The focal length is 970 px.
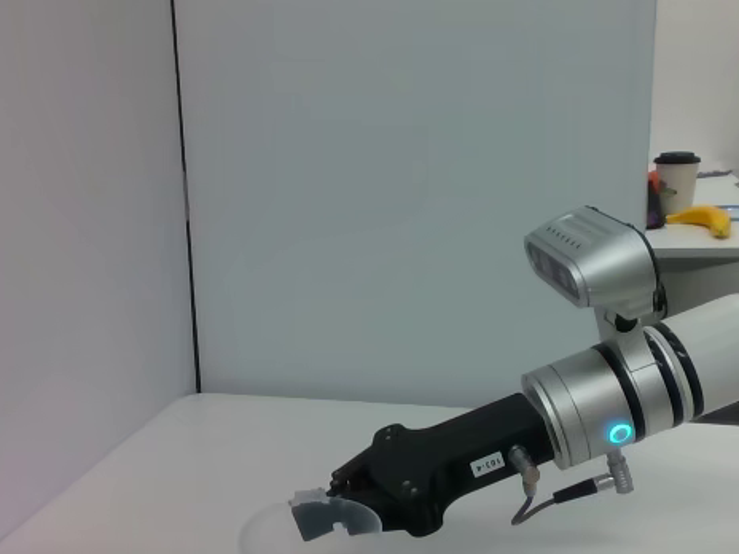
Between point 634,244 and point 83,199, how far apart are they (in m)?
0.414

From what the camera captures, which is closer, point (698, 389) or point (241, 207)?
point (698, 389)

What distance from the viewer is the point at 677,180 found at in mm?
2015

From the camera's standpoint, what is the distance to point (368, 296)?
86.9cm

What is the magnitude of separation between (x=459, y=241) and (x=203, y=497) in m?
0.306

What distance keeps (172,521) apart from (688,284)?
67.72 inches

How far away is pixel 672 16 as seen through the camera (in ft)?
8.450

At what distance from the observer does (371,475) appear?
515 mm

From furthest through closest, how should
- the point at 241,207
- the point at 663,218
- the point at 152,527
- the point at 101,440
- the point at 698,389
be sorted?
the point at 663,218 > the point at 241,207 > the point at 101,440 > the point at 152,527 > the point at 698,389

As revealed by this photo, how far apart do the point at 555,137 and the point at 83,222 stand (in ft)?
1.240

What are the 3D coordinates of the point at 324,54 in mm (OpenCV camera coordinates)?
(-38, -189, 826)

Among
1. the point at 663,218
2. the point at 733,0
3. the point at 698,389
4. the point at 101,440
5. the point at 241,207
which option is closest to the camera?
the point at 698,389

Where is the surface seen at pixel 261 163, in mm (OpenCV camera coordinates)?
(-95, -101, 863)

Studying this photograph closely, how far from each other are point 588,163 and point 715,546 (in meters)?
0.330

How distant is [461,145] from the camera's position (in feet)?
2.681

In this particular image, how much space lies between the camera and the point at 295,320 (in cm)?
89.1

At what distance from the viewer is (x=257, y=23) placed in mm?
834

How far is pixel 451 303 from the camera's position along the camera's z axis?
2.796ft

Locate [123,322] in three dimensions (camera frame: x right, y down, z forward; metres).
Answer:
(-0.196, 0.036, 0.786)

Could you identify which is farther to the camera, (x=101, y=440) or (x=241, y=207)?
(x=241, y=207)

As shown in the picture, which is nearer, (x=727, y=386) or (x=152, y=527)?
(x=727, y=386)

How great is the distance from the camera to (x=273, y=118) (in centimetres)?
85.0

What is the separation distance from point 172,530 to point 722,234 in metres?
1.488
